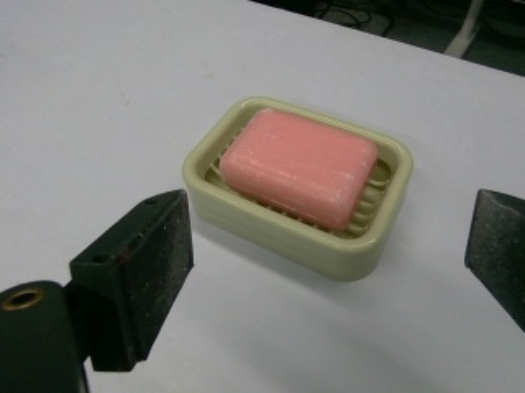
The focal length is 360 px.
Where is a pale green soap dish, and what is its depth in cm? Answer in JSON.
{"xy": [340, 254], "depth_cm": 17.6}
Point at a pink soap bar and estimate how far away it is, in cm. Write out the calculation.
Position in the image: (296, 162)
Endpoints: (237, 139), (361, 190)
Span in the image = sqrt((361 - 237)**2 + (190 - 139)**2) = 134 px
True span ~ 7.5 cm
Distance from the camera = focal length * true span / span in the image = 360 * 7.5 / 134 = 20.1 cm
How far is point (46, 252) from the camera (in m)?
0.213
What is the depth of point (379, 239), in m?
0.179
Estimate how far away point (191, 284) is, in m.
0.199
